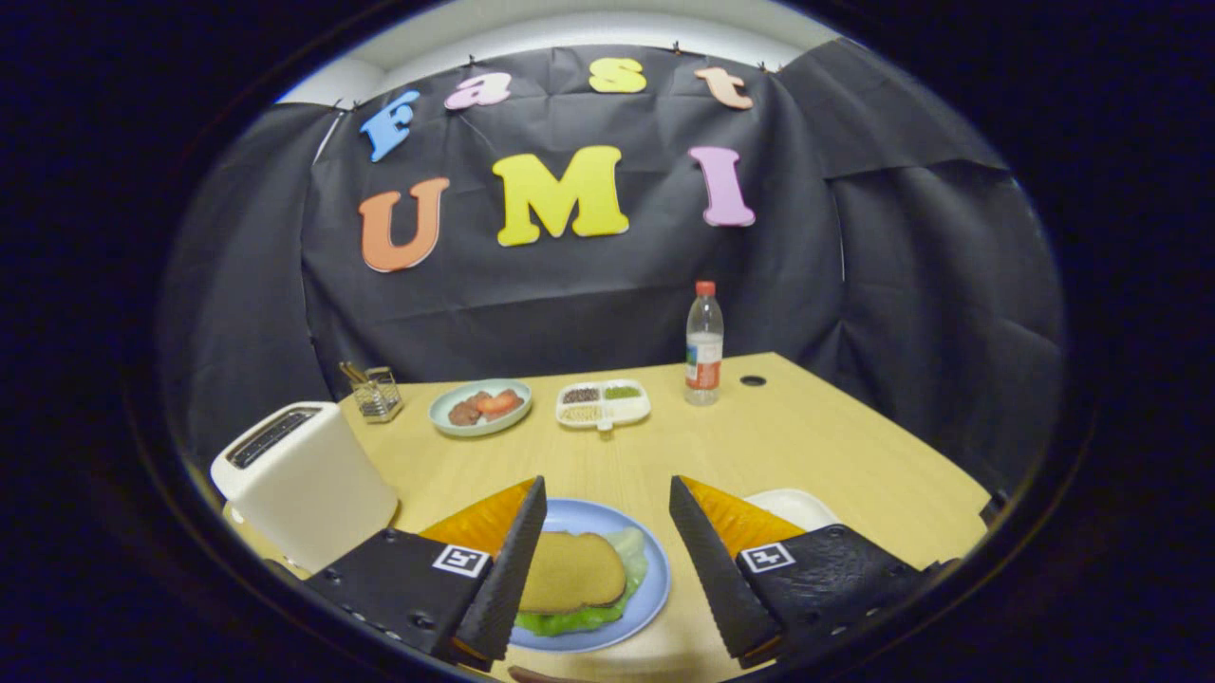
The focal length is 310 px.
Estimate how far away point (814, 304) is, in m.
0.805
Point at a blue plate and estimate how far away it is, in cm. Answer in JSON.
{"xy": [575, 515], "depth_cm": 25.0}
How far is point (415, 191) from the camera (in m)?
0.644
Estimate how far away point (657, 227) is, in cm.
75.0
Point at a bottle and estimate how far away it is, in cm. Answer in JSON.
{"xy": [706, 325], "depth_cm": 45.5}
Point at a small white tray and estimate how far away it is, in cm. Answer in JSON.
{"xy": [601, 411], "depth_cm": 48.7}
